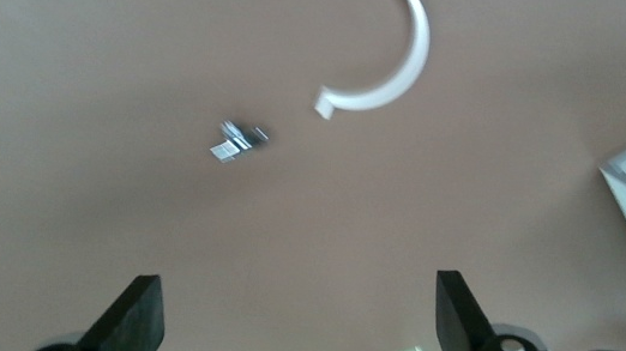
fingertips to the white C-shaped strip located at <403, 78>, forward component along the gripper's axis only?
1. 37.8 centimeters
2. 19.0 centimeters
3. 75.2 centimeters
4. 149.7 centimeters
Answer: 1.
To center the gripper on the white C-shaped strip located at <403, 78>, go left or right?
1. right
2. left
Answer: 1.
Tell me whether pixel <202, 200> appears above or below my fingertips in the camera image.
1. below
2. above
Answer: 2.
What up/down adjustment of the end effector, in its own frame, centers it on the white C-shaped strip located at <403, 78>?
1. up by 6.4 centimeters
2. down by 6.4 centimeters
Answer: 1.
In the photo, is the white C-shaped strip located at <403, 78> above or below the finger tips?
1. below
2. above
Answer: 2.
